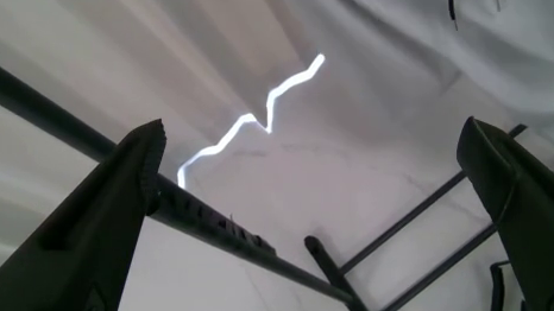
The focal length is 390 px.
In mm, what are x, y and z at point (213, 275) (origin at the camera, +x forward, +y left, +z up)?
(1174, 190, -359)

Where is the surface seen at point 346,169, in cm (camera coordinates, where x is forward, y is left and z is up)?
(114.5, -20.3, -4.0)

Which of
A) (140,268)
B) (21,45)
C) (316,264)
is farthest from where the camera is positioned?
(140,268)

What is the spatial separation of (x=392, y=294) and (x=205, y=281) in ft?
1.795

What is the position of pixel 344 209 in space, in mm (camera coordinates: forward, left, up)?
(1094, -187, -151)

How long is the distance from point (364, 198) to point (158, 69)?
678 mm

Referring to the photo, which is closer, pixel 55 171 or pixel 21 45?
pixel 21 45

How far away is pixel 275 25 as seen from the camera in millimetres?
1185

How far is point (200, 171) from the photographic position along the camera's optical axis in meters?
1.367

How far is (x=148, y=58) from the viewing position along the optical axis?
104.7 cm

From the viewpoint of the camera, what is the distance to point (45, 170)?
110.1 centimetres

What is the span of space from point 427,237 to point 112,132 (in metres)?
0.926

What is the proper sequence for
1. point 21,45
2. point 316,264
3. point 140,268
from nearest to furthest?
point 21,45 → point 316,264 → point 140,268

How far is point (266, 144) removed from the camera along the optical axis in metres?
1.302

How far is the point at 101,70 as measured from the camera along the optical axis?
1000 millimetres

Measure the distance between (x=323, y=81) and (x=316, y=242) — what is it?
0.561 m

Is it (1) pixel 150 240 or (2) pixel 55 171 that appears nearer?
(2) pixel 55 171

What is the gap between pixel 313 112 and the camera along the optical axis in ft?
4.214

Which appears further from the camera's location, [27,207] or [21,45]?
[27,207]

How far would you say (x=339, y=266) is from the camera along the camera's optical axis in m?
1.029

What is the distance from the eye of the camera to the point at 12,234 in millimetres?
1154

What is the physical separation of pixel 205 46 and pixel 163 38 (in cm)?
12.6

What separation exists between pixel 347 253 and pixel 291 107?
1.749 ft
